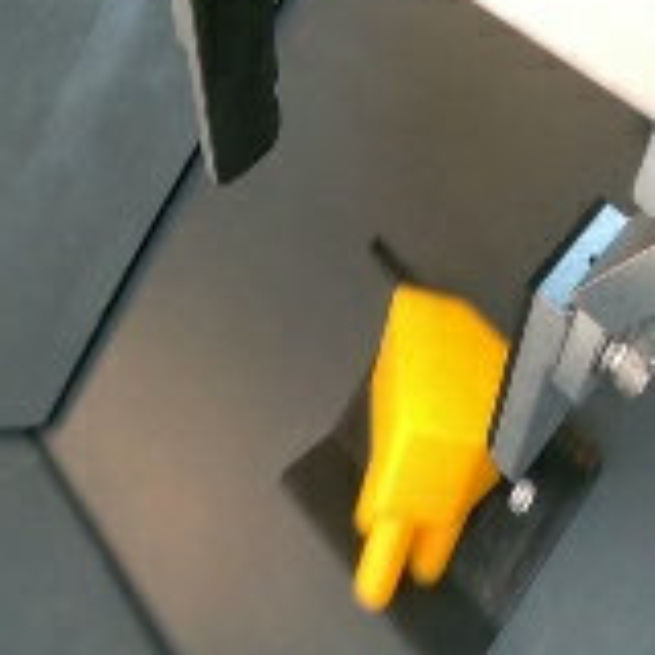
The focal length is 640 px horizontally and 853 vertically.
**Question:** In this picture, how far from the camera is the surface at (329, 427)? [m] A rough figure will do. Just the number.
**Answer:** 0.37

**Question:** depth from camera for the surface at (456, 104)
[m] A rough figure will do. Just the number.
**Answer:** 0.37

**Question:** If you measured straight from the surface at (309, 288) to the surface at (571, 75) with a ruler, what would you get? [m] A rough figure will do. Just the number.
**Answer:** 0.17

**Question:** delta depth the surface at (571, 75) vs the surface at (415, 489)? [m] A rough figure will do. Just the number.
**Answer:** 0.10

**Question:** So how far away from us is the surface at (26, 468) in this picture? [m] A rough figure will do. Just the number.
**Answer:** 0.44

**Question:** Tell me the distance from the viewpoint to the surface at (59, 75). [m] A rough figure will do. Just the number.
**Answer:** 0.40

